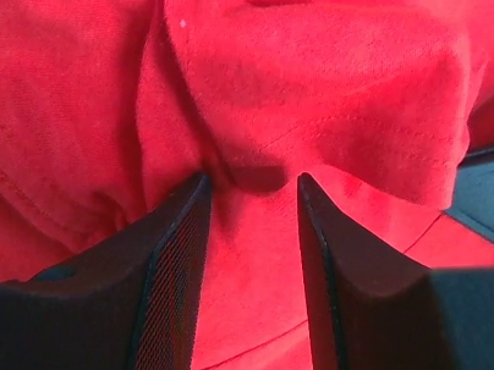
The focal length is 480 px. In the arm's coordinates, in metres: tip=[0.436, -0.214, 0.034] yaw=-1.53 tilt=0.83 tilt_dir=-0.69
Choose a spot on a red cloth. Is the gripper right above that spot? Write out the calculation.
Red cloth: pixel (67, 68)
Going straight down, the gripper lands at: (250, 183)
Error right in the image ≈ -0.048 m
Error up in the image ≈ 0.041 m
Image right, in the arm's axes = (cos(yaw), sin(yaw)) = (cos(-1.53), sin(-1.53)) = (0.041, -0.999)
Image up, in the arm's axes = (-sin(yaw), cos(yaw)) = (0.999, 0.041)
Move = error right × image right + error up × image up = -0.048 × (0.041, -0.999) + 0.041 × (0.999, 0.041) = (0.039, 0.050) m
New position = tip + move = (0.436, -0.214) + (0.039, 0.050) = (0.475, -0.164) m
Length of the move = √(0.039² + 0.050²) = 0.063 m
Lined up (within 0.02 m)? 0.063 ≥ 0.02, so no
